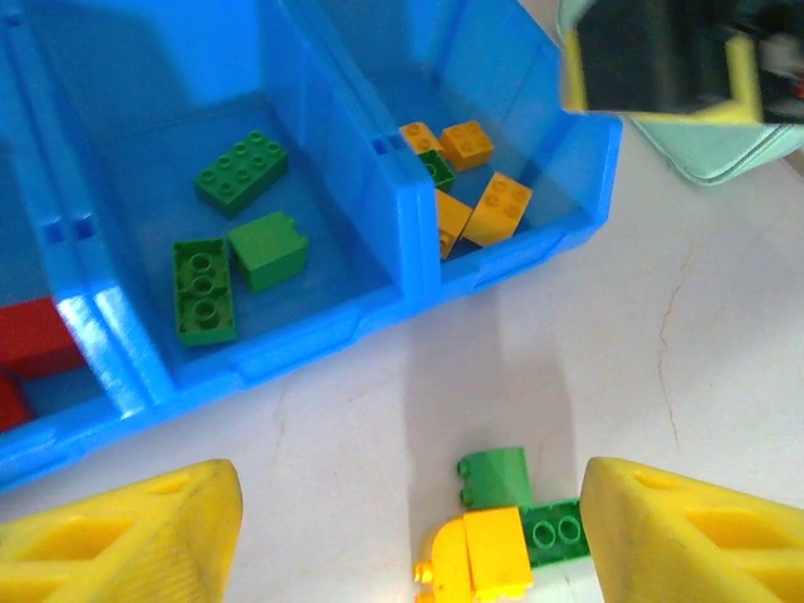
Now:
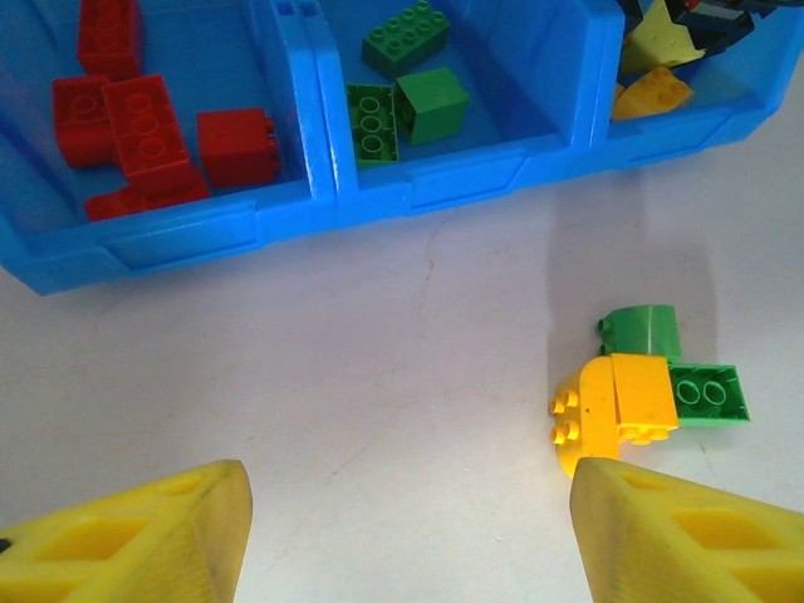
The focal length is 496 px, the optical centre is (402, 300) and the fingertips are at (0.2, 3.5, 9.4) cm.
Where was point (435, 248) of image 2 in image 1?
[285, 407]
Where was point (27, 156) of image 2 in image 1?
out of view
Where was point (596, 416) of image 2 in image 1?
[449, 592]
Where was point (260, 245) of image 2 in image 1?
[77, 458]
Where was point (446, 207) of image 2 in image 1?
[287, 372]
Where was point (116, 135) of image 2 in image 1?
out of view
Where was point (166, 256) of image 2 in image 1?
out of view
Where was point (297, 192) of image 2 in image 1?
[104, 411]
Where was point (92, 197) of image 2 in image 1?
out of view
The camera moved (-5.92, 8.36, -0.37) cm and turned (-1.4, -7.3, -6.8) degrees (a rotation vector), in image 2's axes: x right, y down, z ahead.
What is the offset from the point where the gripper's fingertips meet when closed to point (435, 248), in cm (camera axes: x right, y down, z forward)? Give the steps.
In image 1: (285, 407)
Lens distortion: small
Corrected for the turn = (285, 407) rotated by (1.4, 7.3, 6.8) degrees = (340, 382)
Parallax in y = 382 - 248 = 134 px
Pixels from centre = 382 - 300 = 82 px
Depth = (focal length * move down - pixels from centre * move ahead) / parallax = (496 * 8.36 - 82 * (-0.37)) / 134 = (4146.56 - (-30.34)) / 134 = 4176.9 / 134 = 31.2 cm
Right of the camera = (x - centre x) * depth / focal length = (435 - 402) * 31.2 / 496 = 2.1 cm
Down from the camera = (y - centre y) * depth / focal length = (248 - 300) * 31.2 / 496 = -3.3 cm
Offset = (right, down, depth) - fingertips = (2.1, -3.3, 31.2) - (0.2, 3.5, 9.4) = (1.9, -6.8, 21.8) cm
Is that point where the fingertips would close? no
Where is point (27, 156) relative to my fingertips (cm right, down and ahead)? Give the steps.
In image 1: out of view, so can't triangulate
Depth by eye: about 24.0 cm
Right of the camera: about -18.4 cm
Down from the camera: about -7.1 cm
Offset = (right, down, depth) - fingertips = (-18.4, -7.1, 24.0) - (0.2, 3.5, 9.4) = (-18.6, -10.6, 14.6) cm
Is that point where the fingertips would close? no
